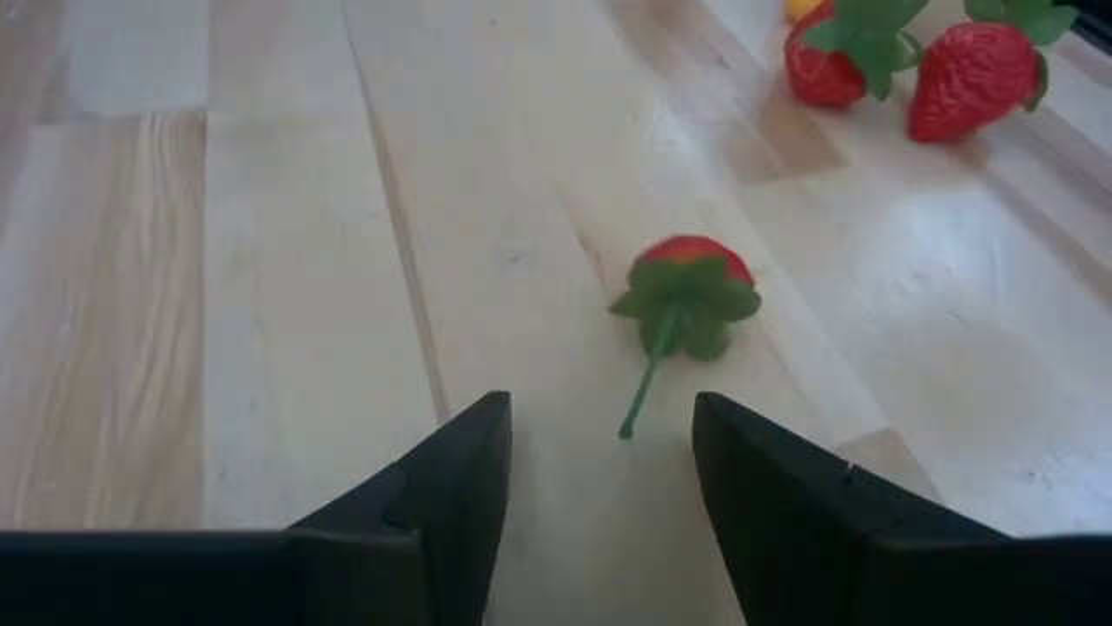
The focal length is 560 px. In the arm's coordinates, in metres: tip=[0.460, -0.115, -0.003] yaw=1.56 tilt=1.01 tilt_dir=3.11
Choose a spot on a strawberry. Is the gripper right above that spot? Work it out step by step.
Strawberry: pixel (982, 70)
Spot straight below the gripper: (609, 426)
Offset right in the picture ≈ 0.111 m
Offset up in the picture ≈ 0.102 m
Picture right, in the arm's axes = (cos(yaw), sin(yaw)) = (cos(1.56), sin(1.56)) = (0.011, 1.000)
Picture up, in the arm's axes = (-sin(yaw), cos(yaw)) = (-1.000, 0.011)
Move = offset right · picture right + offset up · picture up = 0.111 · (0.011, 1.000) + 0.102 · (-1.000, 0.011) = (-0.101, 0.112) m
New position = tip + move = (0.460, -0.115) + (-0.101, 0.112) = (0.359, -0.003) m
Length of the move = √((-0.101)² + 0.112²) = 0.151 m
Lined up (within 0.02 m)? 0.151 ≥ 0.02, so no
